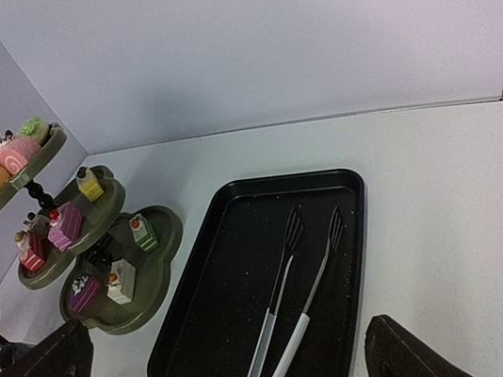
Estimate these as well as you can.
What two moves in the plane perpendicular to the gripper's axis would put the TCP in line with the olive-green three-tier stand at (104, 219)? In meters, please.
Left by 0.160m; down by 0.137m.
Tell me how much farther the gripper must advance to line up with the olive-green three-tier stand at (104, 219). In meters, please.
0.272m.
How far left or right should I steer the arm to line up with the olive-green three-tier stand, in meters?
Left by 0.160m.
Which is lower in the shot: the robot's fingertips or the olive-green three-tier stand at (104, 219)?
The robot's fingertips.
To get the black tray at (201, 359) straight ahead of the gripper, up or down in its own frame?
Down.
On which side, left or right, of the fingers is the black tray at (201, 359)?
Left.
